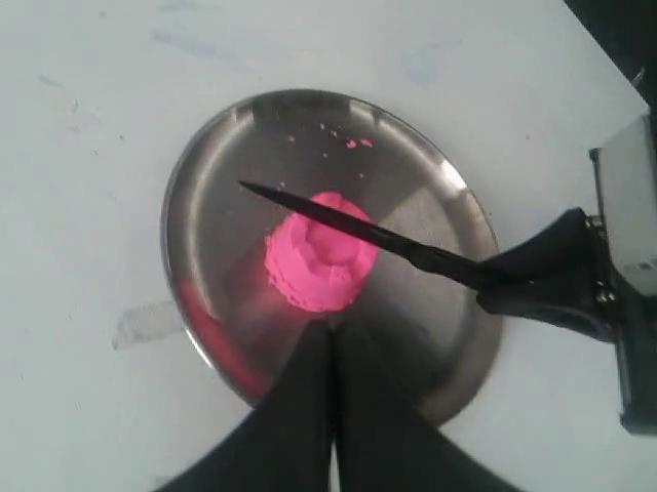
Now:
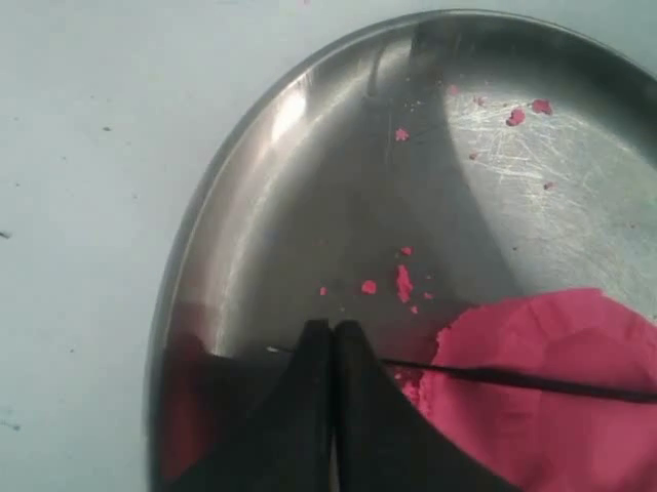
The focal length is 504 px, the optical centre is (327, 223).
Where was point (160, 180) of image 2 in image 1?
[183, 136]
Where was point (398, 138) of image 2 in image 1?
[291, 141]
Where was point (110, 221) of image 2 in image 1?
[161, 145]
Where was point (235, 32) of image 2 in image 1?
[226, 88]
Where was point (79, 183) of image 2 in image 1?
[152, 130]
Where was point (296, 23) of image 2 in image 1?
[255, 89]
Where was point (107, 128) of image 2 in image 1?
[166, 113]
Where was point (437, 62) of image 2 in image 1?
[317, 114]
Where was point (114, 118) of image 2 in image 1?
[170, 110]
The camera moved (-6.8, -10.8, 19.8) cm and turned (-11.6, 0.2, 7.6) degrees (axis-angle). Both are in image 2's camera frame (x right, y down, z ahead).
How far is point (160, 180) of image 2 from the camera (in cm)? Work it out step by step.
In image 1: (183, 136)
Lens distortion: small
With the camera's turn undone = (183, 136) rotated by (11.6, -0.2, -7.6) degrees = (155, 47)
Parallax in y = 47 - 180 = -133 px
Pixels from centre = 47 - 223 = -176 px
Depth = (focal length × move down - pixels from centre × move ahead) / parallax = (504 × (-10.8) - (-176) × 19.8) / (-133) = (-5443.2 - (-3484.8)) / (-133) = -1958.4 / (-133) = 14.7 cm
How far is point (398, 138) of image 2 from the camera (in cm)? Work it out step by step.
In image 1: (291, 141)
Lens distortion: small
With the camera's turn undone = (291, 141) rotated by (11.6, -0.2, -7.6) degrees = (269, 37)
Parallax in x = 269 - 398 = -129 px
Pixels from centre = 269 - 327 = -58 px
Depth = (focal length × move right - pixels from centre × move ahead) / parallax = (504 × (-6.8) - (-58) × 19.8) / (-129) = (-3427.2 - (-1148.4)) / (-129) = -2278.8 / (-129) = 17.7 cm
